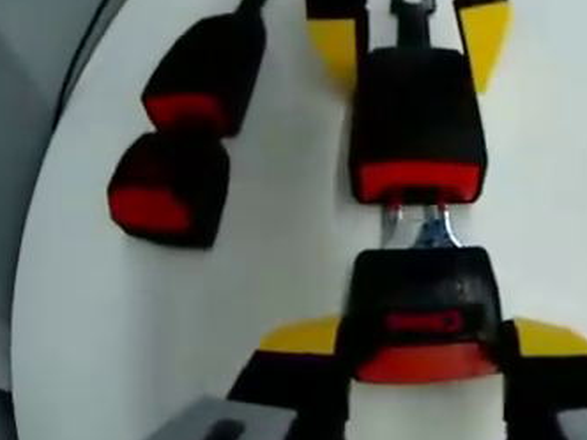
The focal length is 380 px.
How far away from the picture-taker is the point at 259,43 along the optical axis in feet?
0.594

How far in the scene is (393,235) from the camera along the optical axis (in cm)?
14.3

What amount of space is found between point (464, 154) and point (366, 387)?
93 mm

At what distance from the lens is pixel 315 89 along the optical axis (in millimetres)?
186

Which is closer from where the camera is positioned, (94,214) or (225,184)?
(225,184)

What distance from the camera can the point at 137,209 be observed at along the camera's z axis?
0.149m

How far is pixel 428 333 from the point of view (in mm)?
104

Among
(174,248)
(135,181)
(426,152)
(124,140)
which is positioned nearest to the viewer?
(426,152)

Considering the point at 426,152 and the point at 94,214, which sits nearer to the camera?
the point at 426,152

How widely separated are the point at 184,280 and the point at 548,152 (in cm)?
17.7

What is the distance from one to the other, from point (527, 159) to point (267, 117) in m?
0.129

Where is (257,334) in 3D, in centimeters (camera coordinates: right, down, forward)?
(-1.7, 4.6, 14.6)

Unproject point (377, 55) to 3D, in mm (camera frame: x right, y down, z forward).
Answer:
(35, -72, 151)

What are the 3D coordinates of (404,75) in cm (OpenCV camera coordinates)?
(4.4, -6.0, 14.0)

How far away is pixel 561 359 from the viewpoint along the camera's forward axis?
7.0cm

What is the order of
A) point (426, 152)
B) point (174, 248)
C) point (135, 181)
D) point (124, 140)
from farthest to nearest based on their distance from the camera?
point (124, 140), point (174, 248), point (135, 181), point (426, 152)

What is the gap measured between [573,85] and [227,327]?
0.696ft

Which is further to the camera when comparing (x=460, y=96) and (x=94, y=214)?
(x=94, y=214)

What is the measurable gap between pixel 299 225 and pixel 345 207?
0.82 inches

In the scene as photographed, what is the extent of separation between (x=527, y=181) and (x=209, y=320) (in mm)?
151

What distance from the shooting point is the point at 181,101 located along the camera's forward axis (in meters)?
0.161

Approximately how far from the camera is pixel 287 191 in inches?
6.56

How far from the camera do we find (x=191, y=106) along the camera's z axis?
162mm
